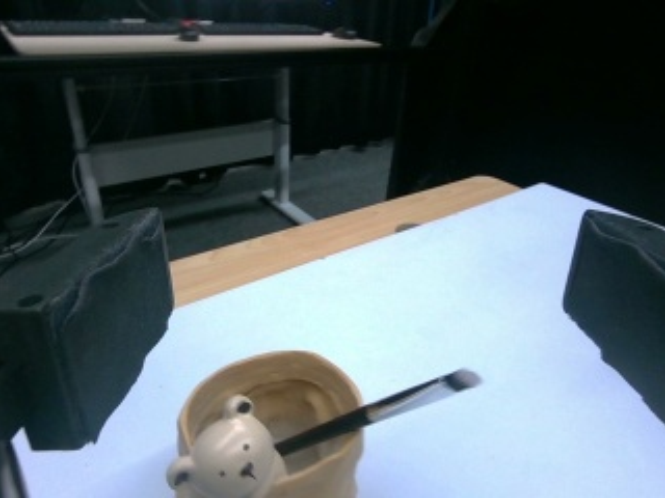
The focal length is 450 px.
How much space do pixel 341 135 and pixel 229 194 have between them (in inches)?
32.39

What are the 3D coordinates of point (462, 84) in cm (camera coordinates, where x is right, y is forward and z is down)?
(39.7, 137.1, -50.5)

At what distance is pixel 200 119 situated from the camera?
194.1 cm

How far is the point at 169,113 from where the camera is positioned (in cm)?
186.5

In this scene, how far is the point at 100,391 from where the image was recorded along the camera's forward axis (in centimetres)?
7.2

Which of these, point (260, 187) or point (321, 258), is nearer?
point (321, 258)

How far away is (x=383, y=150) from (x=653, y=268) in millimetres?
2847

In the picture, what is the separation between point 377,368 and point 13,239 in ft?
6.289

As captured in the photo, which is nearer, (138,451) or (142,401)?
(138,451)

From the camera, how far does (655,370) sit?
7.5 cm

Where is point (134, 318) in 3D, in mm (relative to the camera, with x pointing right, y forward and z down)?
(-36, 82, 13)

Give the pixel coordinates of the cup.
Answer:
(271, 428)

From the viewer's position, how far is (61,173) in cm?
191.1

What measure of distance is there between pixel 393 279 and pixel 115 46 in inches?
38.68

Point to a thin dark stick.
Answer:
(379, 409)

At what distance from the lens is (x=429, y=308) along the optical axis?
1.266 ft

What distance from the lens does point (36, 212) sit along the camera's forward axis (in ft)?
6.217

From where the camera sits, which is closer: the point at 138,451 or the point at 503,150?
the point at 138,451

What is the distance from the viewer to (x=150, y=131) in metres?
1.864
